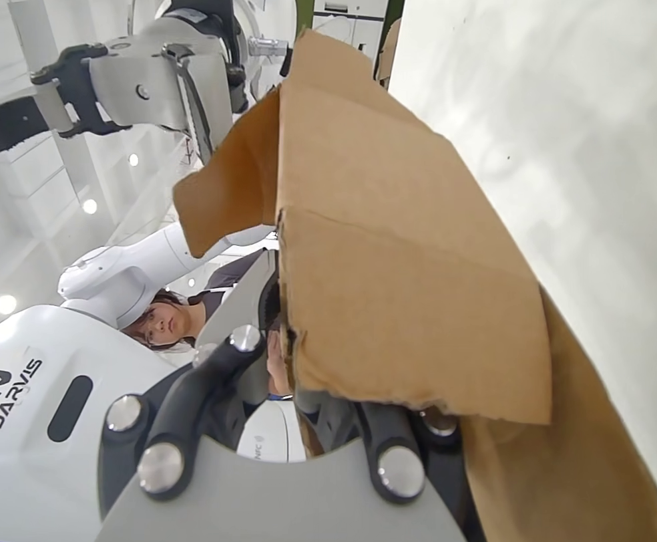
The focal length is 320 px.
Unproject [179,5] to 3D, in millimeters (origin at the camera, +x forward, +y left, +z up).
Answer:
(182, 98, 176)

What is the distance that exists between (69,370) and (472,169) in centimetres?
47.5

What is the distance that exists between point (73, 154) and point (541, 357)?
607.5cm

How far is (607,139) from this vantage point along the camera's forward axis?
0.568 ft

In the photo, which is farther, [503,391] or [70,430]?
[70,430]

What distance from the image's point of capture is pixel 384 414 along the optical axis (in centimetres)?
7.1

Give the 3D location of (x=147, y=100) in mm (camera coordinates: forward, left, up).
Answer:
(159, 102, 95)

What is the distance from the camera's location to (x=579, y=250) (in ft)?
0.643

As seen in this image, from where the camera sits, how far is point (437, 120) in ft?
1.227

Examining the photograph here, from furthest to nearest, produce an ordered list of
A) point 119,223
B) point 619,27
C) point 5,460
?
point 119,223 > point 5,460 > point 619,27

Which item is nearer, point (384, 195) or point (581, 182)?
point (384, 195)

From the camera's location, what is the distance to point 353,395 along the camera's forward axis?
7.0 centimetres

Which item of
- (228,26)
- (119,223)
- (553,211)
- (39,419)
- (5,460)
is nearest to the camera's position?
(228,26)

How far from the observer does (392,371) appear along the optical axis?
7.3cm

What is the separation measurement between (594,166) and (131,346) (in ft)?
1.637

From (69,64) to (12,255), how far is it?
528.0 cm

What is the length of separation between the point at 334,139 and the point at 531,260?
0.681 ft

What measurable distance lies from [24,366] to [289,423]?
32.1 cm

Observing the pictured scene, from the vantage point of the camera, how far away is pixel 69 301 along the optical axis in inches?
17.86

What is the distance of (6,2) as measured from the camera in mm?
2944

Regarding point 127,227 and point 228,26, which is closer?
point 228,26

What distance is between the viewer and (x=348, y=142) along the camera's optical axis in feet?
0.313

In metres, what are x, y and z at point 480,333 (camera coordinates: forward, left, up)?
(0.081, -0.037, -0.015)
